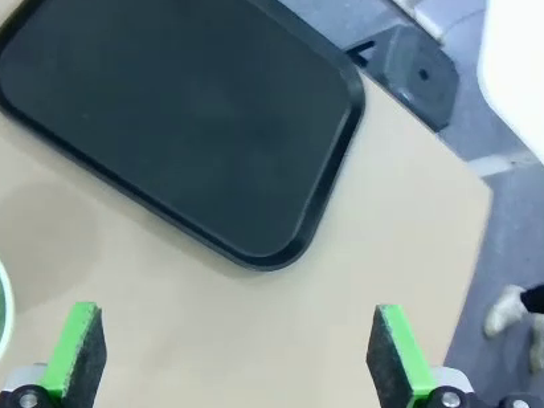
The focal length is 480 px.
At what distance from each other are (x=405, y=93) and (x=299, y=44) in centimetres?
80.3

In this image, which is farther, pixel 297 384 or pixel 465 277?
pixel 465 277

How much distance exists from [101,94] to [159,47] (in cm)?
7.5

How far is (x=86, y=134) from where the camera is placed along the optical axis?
15.08 inches

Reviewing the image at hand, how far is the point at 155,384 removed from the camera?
0.384m

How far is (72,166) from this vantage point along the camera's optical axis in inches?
14.80

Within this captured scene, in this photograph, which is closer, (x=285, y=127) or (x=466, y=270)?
(x=285, y=127)

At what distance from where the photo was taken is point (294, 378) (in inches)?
17.44

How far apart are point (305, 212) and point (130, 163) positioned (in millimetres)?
175

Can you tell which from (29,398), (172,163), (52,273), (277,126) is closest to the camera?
(29,398)

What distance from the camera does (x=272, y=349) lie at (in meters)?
0.437

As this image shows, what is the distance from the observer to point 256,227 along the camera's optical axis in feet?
1.457

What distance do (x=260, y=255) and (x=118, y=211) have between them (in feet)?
0.444

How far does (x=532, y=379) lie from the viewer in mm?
1868

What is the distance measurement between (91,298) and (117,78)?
0.193 m

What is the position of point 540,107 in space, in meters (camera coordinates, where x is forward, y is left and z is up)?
(0.728, -0.467, 0.161)

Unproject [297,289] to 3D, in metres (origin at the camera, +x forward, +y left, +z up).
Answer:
(0.458, -0.025, -0.082)

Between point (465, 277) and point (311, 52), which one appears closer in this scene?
point (311, 52)

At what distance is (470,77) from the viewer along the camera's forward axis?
6.171ft

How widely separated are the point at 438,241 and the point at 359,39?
3.898 ft

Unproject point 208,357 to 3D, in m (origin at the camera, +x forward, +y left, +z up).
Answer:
(0.408, 0.055, -0.136)

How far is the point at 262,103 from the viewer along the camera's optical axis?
466 millimetres

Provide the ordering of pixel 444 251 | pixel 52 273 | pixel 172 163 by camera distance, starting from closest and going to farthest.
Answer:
1. pixel 52 273
2. pixel 172 163
3. pixel 444 251
